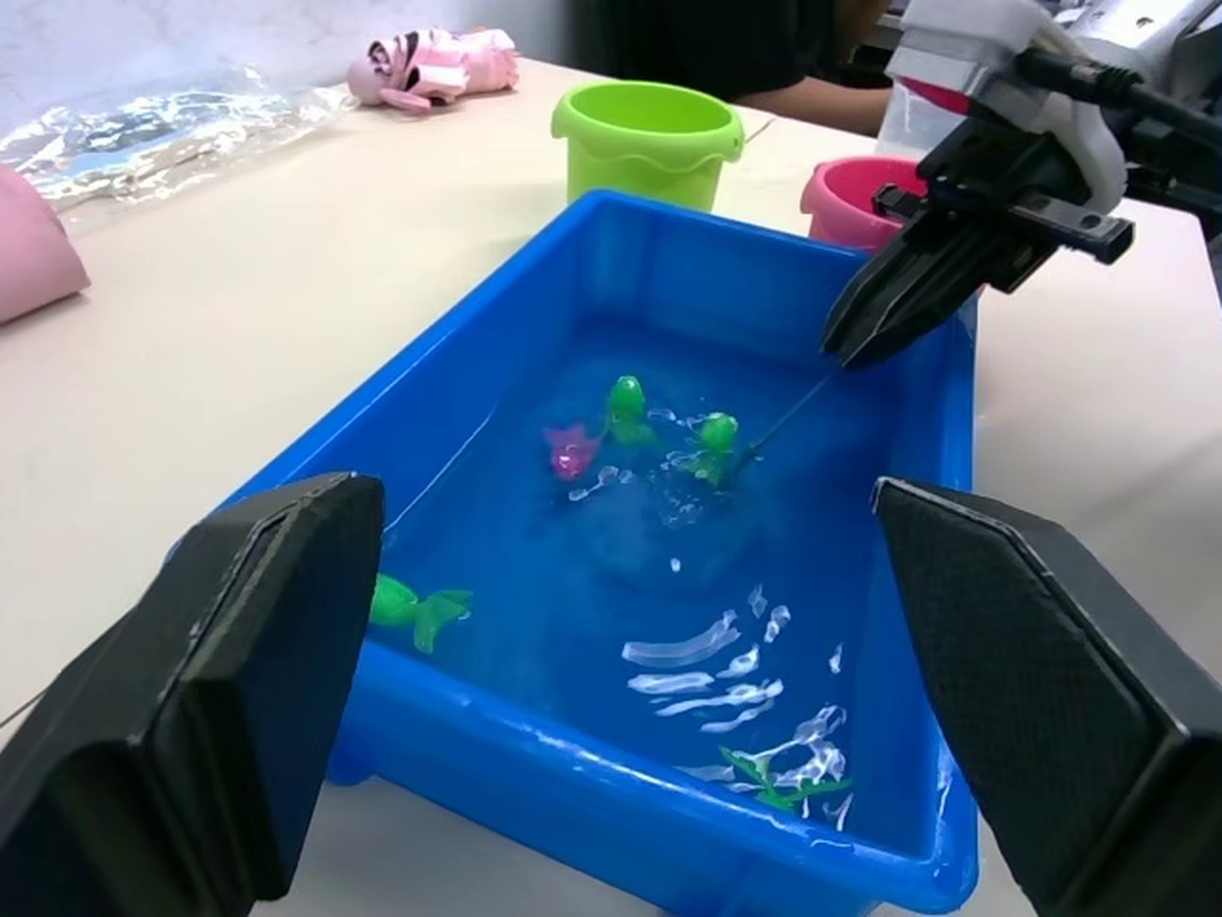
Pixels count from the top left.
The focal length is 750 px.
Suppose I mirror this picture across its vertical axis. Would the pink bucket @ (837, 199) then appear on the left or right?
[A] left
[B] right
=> A
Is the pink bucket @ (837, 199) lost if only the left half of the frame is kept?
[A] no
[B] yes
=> B
